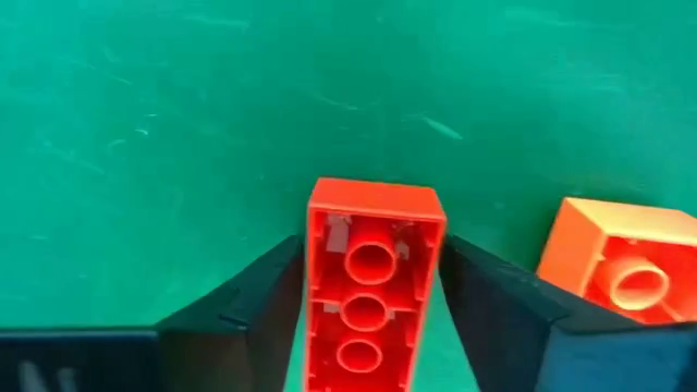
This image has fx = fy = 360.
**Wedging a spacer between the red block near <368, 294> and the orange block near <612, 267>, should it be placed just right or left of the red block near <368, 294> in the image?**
Right.

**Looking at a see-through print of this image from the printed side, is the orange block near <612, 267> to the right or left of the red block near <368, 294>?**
Right.

